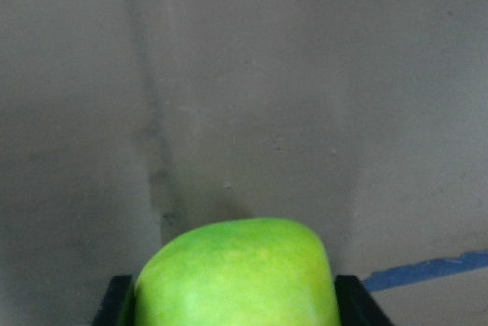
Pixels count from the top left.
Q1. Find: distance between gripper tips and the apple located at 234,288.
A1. around 3.3 cm

